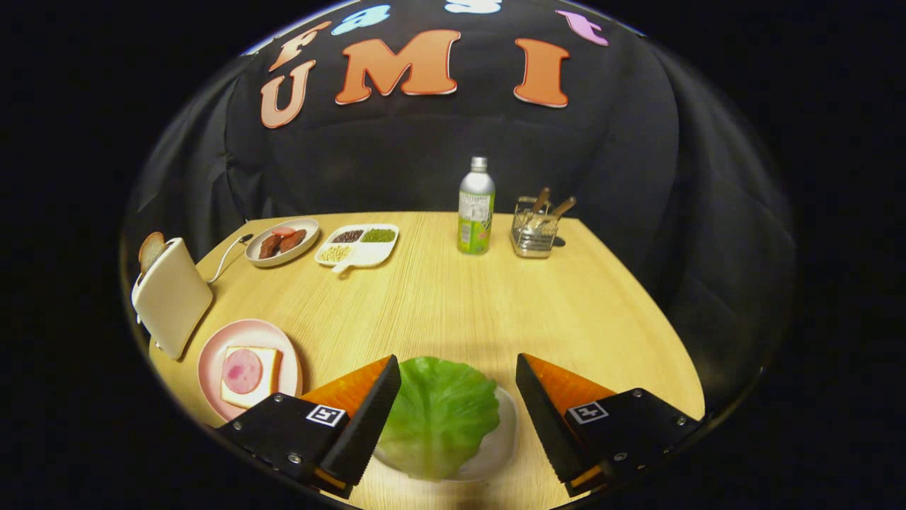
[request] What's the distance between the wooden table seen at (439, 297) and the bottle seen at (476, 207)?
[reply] 179 mm
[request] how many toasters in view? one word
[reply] One
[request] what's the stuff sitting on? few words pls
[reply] A light wooden table
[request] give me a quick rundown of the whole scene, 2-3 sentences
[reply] A gripper with two black and orange fingers is over a green lettuce leaf on a light-coloured dish. Around it on the table are a toaster with bread, a pink plate with bread and a round pink slice, a dish of reddish-brown food, a divided dish, a bottle and a wire basket of utensils. Behind is a black curtain with colourful letters on it.
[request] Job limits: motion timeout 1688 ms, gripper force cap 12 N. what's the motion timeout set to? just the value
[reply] 1688 ms
